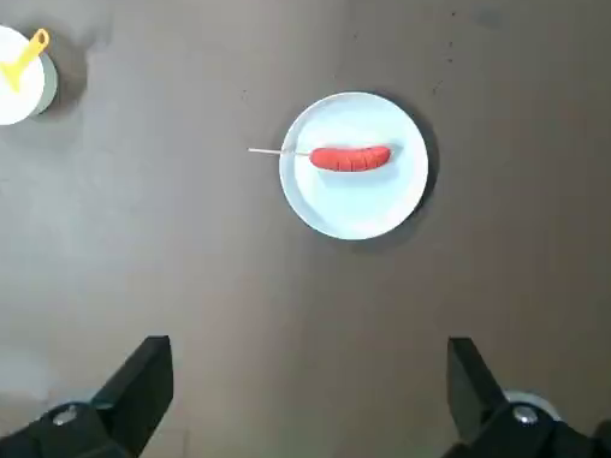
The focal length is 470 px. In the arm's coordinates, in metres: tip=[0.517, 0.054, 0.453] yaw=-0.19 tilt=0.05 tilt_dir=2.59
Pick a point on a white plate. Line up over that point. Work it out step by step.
White plate: pixel (345, 206)
Where the gripper would land: (347, 186)
Gap right in the image ≈ -0.003 m
Gap up in the image ≈ -0.025 m
Image right, in the arm's axes = (cos(yaw), sin(yaw)) = (cos(-0.19), sin(-0.19)) = (0.982, -0.189)
Image up, in the arm's axes = (-sin(yaw), cos(yaw)) = (0.189, 0.982)
Move = gap right × image right + gap up × image up = -0.003 × (0.982, -0.189) + (-0.025) × (0.189, 0.982) = (-0.008, -0.024) m
New position = tip + move = (0.517, 0.054) + (-0.008, -0.024) = (0.509, 0.030) m
Length of the move = √((-0.008)² + (-0.024)²) = 0.025 m
Lined up to begin with (within 0.02 m)? 0.025 ≥ 0.02, so no
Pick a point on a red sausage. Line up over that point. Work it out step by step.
Red sausage: pixel (332, 159)
Where the gripper would land: (347, 186)
Gap right in the image ≈ -0.017 m
Gap up in the image ≈ 0.037 m
Image right, in the arm's axes = (cos(yaw), sin(yaw)) = (cos(-0.19), sin(-0.19)) = (0.982, -0.189)
Image up, in the arm's axes = (-sin(yaw), cos(yaw)) = (0.189, 0.982)
Move = gap right × image right + gap up × image up = -0.017 × (0.982, -0.189) + 0.037 × (0.189, 0.982) = (-0.010, 0.040) m
New position = tip + move = (0.517, 0.054) + (-0.010, 0.040) = (0.507, 0.094) m
Length of the move = √((-0.010)² + 0.040²) = 0.041 m
Lined up to begin with (within 0.02 m)? 0.041 ≥ 0.02, so no
